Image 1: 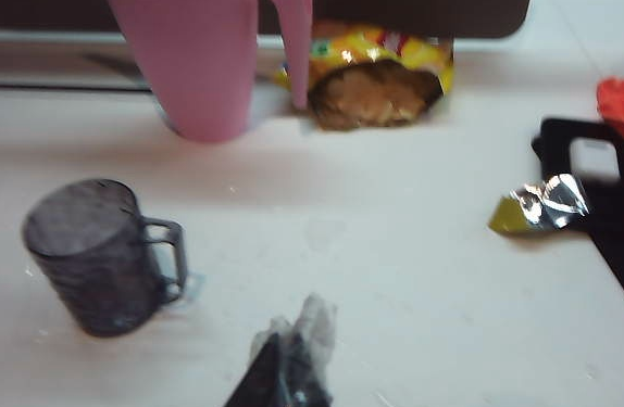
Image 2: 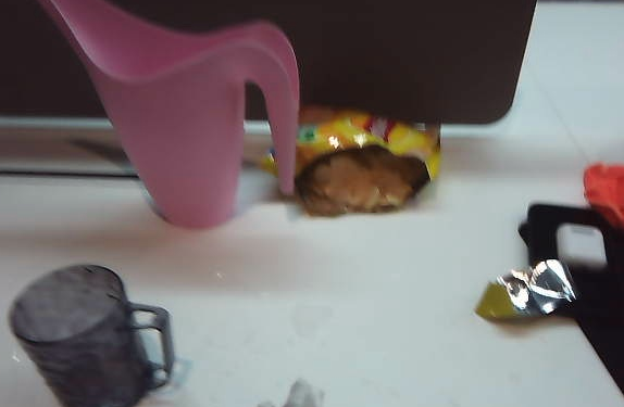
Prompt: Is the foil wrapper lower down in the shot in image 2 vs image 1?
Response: Yes.

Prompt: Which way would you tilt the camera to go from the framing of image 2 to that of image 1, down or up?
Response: Down.

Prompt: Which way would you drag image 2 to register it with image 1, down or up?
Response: Up.

